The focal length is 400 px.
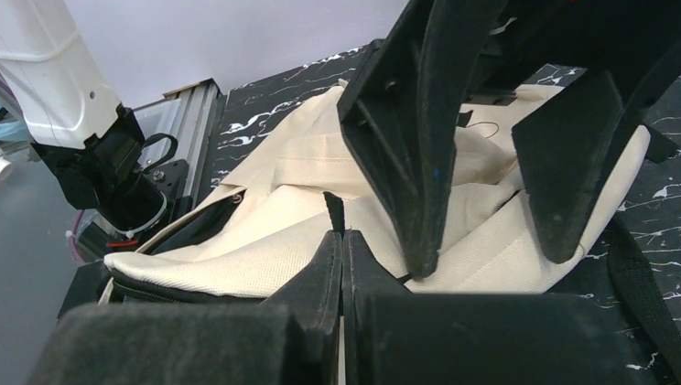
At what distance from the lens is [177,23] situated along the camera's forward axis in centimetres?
61.9

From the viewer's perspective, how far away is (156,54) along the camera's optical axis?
65.3 centimetres

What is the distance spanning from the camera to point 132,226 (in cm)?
44.6

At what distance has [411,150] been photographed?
15.7 cm

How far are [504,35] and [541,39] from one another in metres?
0.015

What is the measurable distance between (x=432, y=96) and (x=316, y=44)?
0.560 meters

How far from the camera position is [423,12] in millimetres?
124

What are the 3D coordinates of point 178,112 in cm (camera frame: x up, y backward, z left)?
(13.2, -65.8, 26.7)

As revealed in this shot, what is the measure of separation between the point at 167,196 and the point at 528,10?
45.3 centimetres

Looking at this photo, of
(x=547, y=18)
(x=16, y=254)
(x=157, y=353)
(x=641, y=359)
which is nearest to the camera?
(x=157, y=353)

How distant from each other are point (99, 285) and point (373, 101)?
398 mm

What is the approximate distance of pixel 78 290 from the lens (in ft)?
1.413

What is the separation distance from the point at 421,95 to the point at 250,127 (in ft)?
1.509

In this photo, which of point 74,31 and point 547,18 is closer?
point 547,18

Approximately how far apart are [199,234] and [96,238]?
16.6 cm

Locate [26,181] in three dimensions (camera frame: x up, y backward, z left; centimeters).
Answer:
(1.8, -64.6, 50.8)

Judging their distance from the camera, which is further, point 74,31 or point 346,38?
point 346,38

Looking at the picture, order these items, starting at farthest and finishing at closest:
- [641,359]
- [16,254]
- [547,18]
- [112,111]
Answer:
[16,254], [112,111], [641,359], [547,18]

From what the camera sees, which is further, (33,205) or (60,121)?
(33,205)

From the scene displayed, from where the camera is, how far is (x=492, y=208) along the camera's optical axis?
0.707 ft

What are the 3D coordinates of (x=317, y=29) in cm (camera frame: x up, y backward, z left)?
(26.0, -63.0, 3.7)

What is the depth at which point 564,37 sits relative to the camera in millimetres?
151

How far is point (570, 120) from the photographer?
0.582ft
